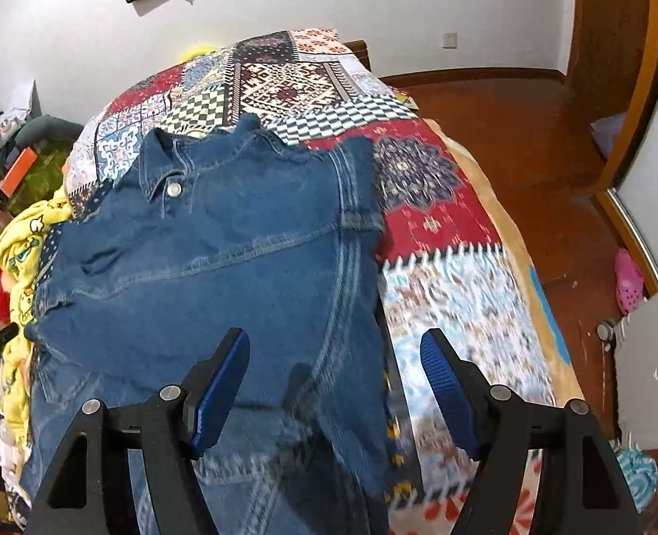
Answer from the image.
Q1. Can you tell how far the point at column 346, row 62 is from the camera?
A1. 20.6 inches

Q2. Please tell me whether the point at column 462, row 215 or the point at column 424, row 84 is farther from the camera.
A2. The point at column 424, row 84

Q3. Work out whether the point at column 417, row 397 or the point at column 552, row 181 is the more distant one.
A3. The point at column 552, row 181

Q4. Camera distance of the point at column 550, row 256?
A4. 28.5 inches

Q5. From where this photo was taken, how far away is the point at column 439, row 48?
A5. 46.4 inches

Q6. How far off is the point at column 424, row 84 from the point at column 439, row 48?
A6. 9.7 inches

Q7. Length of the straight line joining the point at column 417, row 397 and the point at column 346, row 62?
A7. 25.1 inches

